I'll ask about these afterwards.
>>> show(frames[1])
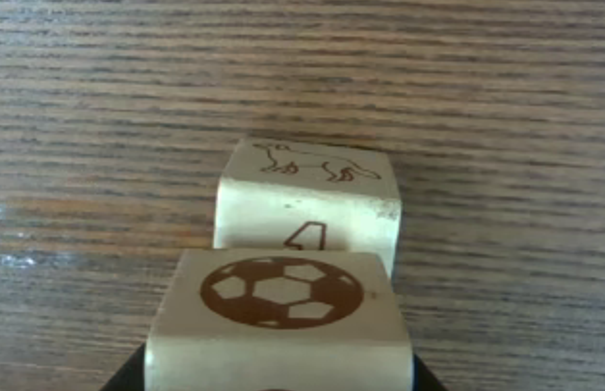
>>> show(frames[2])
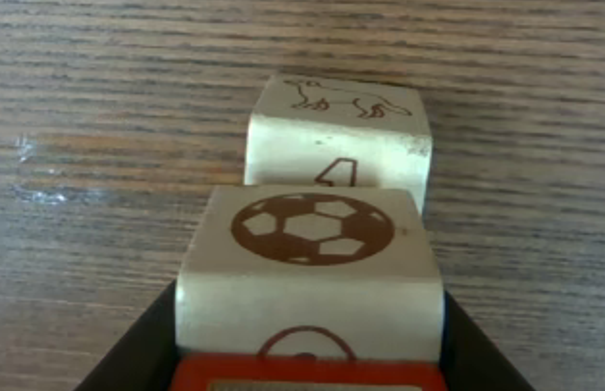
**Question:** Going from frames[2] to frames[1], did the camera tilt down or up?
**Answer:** up

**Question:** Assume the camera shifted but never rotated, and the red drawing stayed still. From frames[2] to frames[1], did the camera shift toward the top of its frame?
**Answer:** yes

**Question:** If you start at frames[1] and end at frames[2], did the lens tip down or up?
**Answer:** down

